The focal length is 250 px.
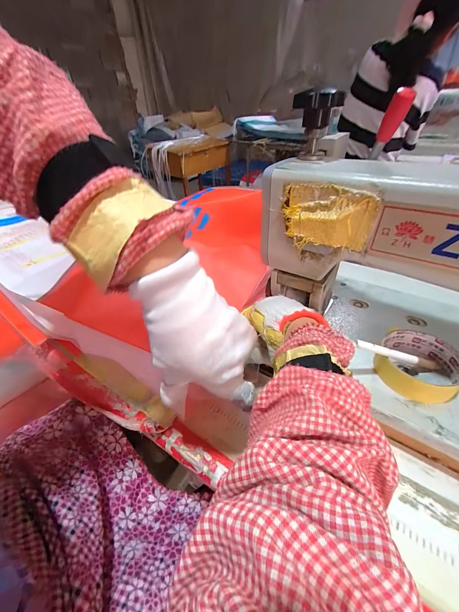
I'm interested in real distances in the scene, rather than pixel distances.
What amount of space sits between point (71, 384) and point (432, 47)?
167.0cm

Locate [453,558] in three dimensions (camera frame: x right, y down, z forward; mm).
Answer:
(187, 211, 209)

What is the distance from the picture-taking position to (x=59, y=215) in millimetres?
133

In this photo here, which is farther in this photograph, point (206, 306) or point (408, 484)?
point (408, 484)

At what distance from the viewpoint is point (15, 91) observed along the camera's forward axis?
0.412ft

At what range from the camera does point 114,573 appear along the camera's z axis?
29.8cm

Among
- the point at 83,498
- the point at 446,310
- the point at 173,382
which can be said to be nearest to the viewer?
the point at 173,382

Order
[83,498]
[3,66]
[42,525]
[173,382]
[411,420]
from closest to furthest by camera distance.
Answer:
[3,66], [173,382], [411,420], [42,525], [83,498]

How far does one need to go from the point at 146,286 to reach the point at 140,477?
0.402 metres

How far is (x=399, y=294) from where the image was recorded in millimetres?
406

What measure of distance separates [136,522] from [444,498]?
386mm

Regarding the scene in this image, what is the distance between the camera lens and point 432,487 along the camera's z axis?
0.249m

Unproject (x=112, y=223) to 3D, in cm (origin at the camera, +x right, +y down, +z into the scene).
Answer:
(-6.5, -4.6, 13.9)

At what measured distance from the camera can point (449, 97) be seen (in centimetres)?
137.4

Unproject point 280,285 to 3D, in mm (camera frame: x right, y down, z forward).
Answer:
(70, -28, 345)

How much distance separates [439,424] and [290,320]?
17.6cm

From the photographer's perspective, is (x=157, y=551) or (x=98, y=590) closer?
(x=98, y=590)

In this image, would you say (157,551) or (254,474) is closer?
(254,474)

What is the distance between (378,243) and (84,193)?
0.779 ft

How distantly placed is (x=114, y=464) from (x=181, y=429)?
0.193 meters

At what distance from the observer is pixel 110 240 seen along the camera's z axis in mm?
139

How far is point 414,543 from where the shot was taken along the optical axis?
21.6 centimetres

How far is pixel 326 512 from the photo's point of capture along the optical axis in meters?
0.107
